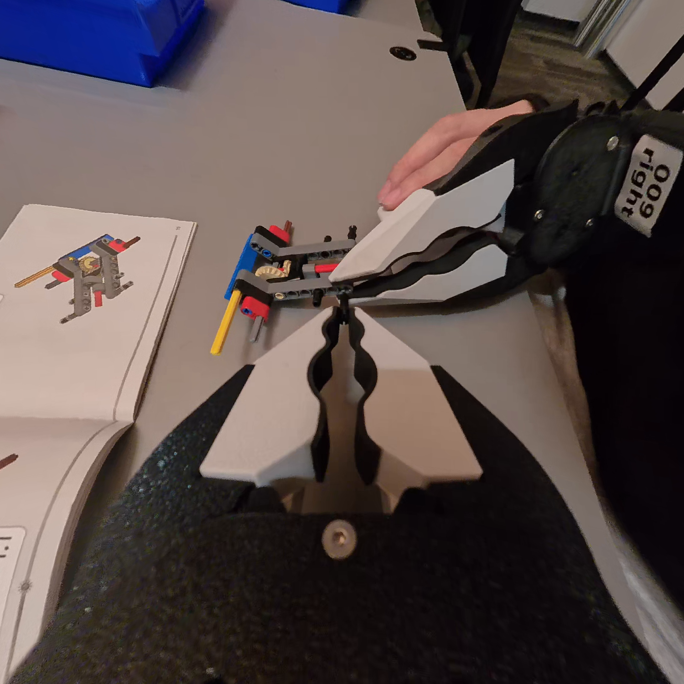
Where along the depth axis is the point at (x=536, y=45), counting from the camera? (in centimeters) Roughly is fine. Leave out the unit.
252
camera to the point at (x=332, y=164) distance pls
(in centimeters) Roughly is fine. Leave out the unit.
25
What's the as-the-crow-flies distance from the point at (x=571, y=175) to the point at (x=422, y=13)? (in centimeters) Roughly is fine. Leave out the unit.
90
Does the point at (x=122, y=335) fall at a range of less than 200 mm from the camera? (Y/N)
Y
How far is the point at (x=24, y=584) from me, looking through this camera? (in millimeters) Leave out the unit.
99
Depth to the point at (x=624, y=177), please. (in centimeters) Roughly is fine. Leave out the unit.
15
